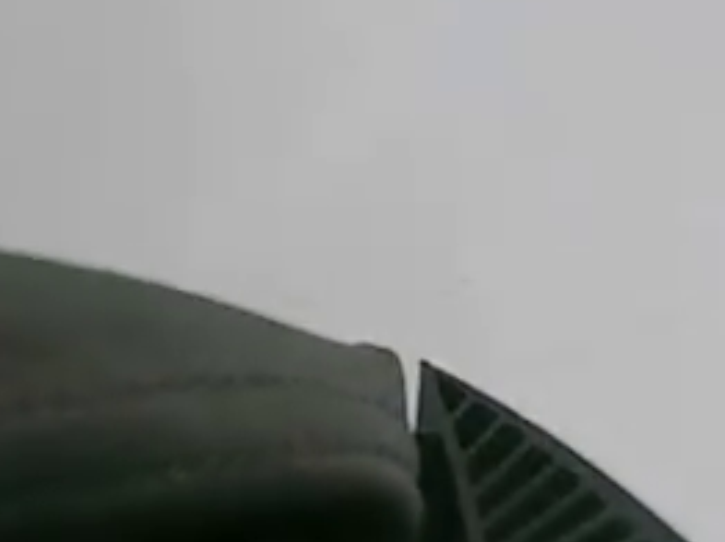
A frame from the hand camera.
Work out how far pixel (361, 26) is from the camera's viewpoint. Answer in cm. roughly 44.0 cm
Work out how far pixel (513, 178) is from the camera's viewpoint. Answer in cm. roughly 45.6 cm
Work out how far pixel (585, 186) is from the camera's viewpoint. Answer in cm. roughly 46.1 cm
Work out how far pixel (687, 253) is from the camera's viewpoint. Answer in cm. roughly 47.0 cm
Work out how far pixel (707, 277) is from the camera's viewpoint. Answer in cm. roughly 47.2 cm
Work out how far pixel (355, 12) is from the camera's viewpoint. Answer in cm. roughly 43.8 cm
